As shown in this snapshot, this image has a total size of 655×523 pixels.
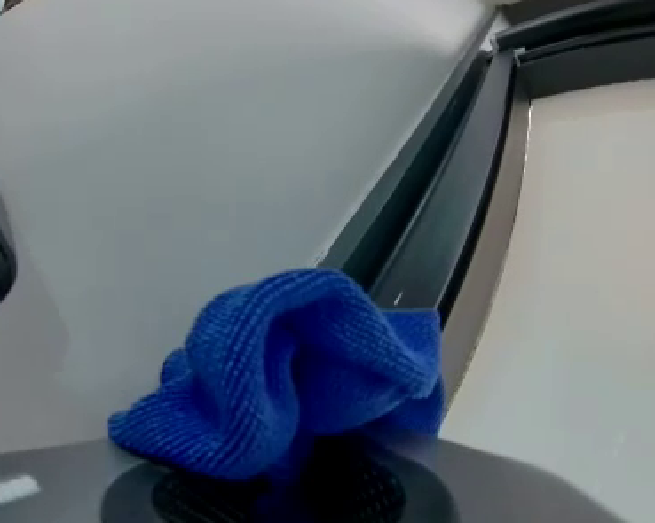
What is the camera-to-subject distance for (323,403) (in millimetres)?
74

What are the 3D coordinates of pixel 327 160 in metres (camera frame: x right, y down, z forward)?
(0.001, -0.082, 0.211)

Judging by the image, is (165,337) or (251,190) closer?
(165,337)

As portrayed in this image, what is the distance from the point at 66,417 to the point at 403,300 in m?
0.205

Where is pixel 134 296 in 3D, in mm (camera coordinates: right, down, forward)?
(-110, 19, 128)

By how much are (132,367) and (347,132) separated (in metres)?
0.241

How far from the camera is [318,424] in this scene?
0.239 feet

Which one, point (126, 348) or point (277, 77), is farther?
point (277, 77)

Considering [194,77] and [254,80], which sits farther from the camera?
[254,80]

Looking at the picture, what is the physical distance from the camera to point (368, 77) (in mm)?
245

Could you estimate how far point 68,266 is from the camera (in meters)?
0.105

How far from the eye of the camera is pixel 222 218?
0.161 meters

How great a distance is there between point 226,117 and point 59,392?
20.3 cm

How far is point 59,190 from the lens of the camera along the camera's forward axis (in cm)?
10.1

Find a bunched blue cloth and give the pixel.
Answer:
(290, 366)

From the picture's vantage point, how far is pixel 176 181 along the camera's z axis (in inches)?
5.62

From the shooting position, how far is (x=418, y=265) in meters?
0.142

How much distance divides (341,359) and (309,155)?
6.68 inches
